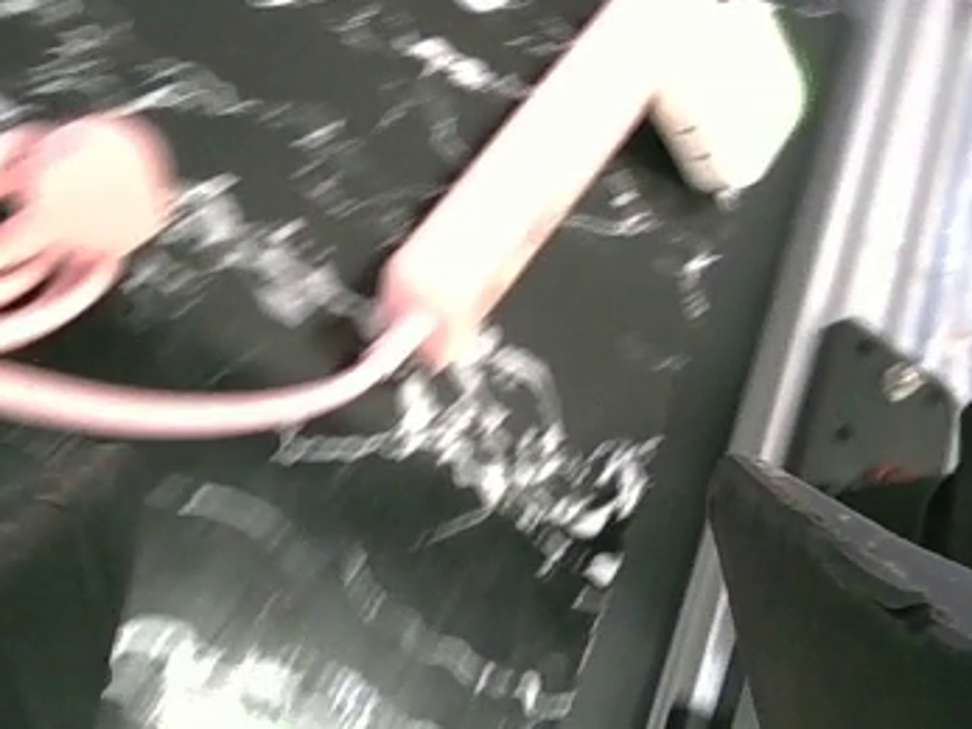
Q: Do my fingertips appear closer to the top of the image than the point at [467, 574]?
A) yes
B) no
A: A
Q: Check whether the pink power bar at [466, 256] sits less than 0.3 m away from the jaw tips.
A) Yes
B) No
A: A
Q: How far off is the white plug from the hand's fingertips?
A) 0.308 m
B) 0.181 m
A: A
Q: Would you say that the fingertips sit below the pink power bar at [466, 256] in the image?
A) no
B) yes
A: B
